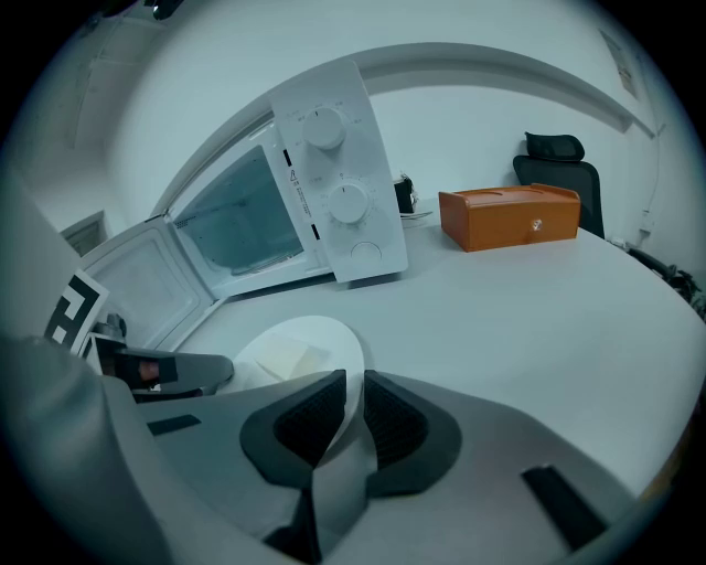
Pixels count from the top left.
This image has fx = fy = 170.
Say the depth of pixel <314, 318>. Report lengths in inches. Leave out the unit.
6.4
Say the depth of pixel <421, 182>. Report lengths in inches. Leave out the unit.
29.1
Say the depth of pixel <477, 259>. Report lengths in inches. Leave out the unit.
8.0
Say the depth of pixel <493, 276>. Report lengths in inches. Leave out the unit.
6.6
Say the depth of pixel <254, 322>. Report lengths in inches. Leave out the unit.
9.4
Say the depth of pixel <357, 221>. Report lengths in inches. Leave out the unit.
6.8
